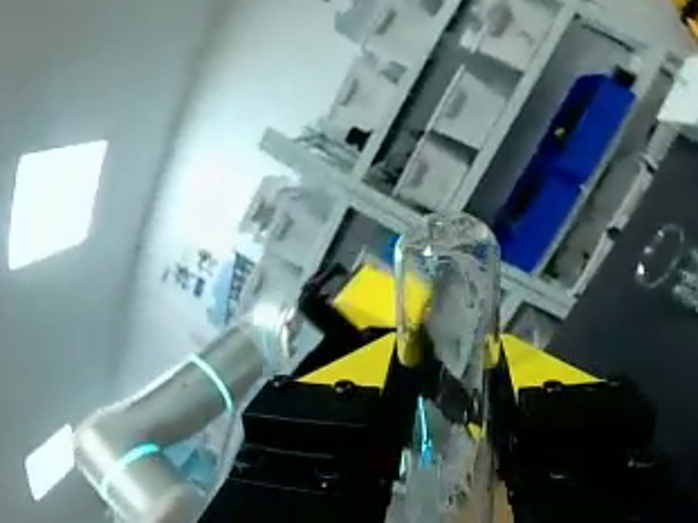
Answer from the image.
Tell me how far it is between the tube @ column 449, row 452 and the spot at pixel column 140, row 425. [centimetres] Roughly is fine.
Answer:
62 cm
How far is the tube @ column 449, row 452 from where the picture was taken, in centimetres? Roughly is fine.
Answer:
11 cm
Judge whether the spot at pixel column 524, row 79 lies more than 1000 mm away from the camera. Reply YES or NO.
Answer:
YES
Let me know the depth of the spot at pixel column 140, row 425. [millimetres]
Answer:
598 mm
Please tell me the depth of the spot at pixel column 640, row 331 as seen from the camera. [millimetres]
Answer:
476 mm
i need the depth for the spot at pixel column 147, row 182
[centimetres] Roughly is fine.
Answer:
287 cm
